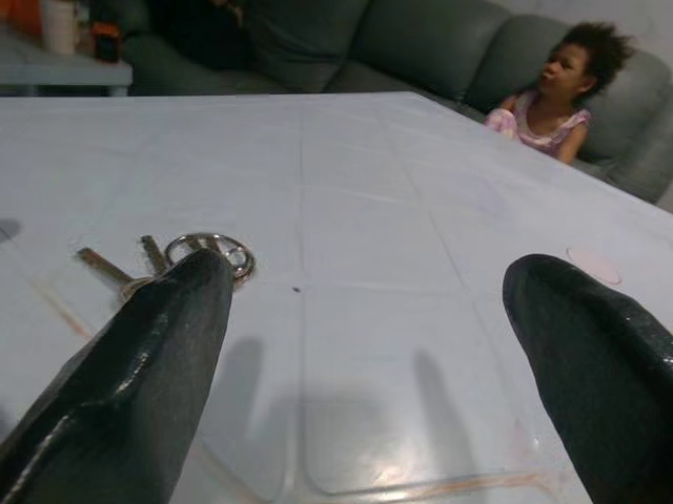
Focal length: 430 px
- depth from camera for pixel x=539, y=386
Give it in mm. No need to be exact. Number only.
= 90
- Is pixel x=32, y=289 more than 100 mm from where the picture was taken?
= yes
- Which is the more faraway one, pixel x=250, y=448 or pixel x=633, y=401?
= pixel x=250, y=448
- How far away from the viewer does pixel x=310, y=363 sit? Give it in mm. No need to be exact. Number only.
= 189
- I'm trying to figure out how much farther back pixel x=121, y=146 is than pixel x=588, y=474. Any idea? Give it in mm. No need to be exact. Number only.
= 220
